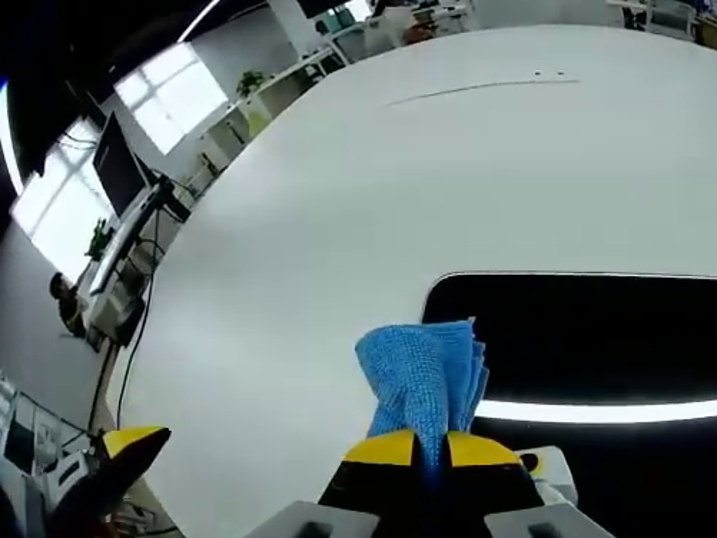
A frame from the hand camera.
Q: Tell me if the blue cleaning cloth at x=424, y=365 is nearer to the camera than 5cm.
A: No
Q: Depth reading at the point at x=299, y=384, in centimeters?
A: 18.8cm
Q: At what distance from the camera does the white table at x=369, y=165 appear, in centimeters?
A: 31.9cm
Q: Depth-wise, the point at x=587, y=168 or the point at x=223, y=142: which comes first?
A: The point at x=587, y=168
